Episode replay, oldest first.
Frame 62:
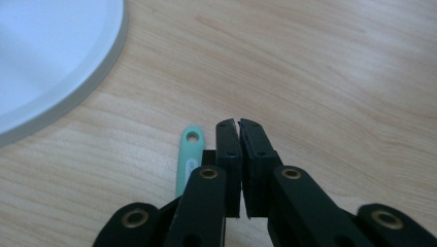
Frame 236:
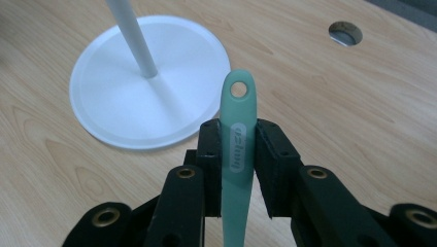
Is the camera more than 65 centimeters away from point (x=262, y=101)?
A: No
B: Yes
A
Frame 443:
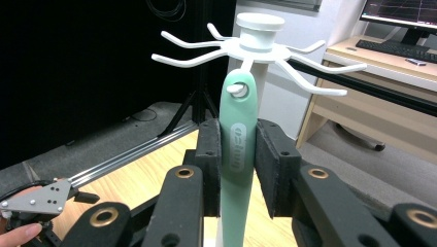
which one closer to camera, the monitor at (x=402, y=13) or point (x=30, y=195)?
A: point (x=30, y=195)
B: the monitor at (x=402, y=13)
A
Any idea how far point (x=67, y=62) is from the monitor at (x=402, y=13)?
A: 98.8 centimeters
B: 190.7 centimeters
B
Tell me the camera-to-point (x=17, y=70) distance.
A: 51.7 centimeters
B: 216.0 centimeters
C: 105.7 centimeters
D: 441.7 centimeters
C
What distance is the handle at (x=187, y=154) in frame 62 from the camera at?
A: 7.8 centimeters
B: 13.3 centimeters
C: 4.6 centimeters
B
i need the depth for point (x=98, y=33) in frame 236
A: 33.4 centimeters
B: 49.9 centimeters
A
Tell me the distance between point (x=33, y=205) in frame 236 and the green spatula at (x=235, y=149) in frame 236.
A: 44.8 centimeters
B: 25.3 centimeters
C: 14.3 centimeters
B
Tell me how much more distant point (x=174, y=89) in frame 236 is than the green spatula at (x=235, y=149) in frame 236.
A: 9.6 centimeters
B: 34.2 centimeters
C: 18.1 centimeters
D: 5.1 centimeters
C
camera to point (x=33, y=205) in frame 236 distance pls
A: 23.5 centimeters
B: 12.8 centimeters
A
